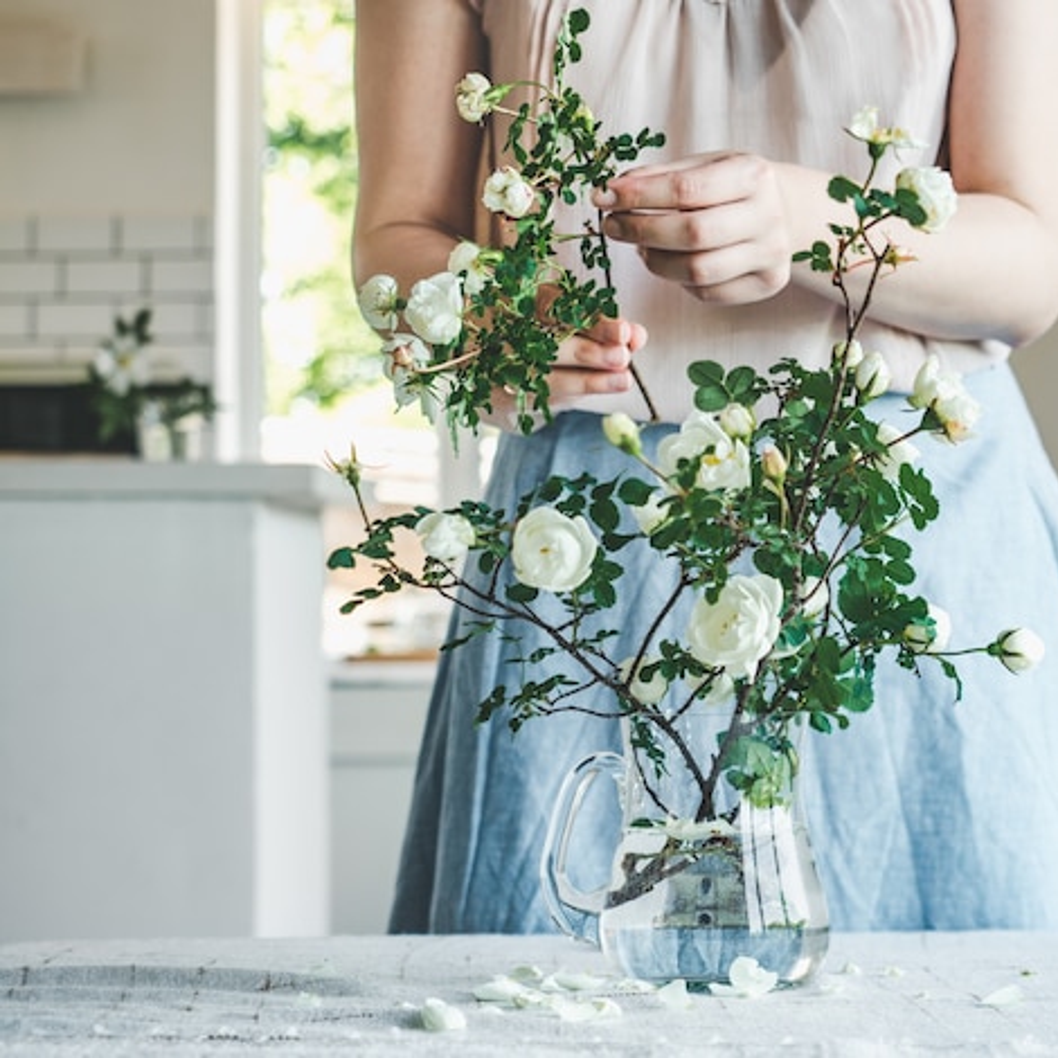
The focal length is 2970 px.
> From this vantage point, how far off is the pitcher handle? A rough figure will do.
approximately 1.5 metres
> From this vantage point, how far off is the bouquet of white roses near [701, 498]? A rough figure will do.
approximately 1.4 metres
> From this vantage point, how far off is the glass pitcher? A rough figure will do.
approximately 1.4 metres
